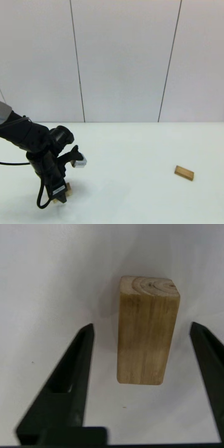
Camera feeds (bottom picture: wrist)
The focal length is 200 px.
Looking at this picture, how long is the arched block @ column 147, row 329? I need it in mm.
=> 64 mm
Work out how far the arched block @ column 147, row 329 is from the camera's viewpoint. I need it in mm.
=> 104 mm
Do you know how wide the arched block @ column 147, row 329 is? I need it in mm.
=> 29 mm
